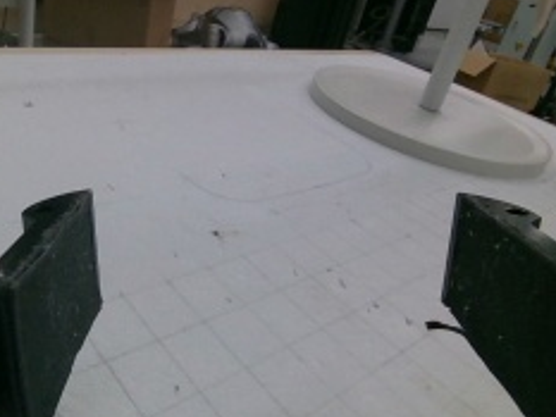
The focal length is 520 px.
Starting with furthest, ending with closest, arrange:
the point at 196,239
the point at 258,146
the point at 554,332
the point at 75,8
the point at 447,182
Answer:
the point at 75,8, the point at 447,182, the point at 258,146, the point at 196,239, the point at 554,332

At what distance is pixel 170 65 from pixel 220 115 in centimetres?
10.6

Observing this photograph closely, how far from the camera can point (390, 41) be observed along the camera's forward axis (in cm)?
376.4

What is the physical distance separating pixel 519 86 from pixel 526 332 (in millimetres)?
3108

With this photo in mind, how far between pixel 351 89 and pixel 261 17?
2963 millimetres

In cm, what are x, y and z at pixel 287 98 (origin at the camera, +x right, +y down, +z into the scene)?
(0.7, -9.2, 43.5)

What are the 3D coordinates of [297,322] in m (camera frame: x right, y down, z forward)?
(0.007, 0.043, 0.198)

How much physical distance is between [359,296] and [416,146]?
196 millimetres

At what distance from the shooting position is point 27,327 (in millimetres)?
69

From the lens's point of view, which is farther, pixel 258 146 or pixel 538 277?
pixel 258 146

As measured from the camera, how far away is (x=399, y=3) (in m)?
3.636

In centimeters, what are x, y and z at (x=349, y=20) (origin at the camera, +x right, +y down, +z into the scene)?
(24.8, -66.8, 185.1)

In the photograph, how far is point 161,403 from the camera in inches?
5.90

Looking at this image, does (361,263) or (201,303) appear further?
(361,263)

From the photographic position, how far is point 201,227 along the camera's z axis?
0.774ft

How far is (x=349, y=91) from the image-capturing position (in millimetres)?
462

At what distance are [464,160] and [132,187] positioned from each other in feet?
0.816

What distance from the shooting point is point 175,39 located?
8.497 feet

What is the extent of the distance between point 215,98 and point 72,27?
213.4cm

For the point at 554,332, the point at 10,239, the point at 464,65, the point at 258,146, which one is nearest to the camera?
the point at 554,332

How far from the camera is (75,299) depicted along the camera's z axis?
8.7cm

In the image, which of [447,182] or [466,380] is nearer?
[466,380]

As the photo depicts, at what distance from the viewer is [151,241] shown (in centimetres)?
21.5
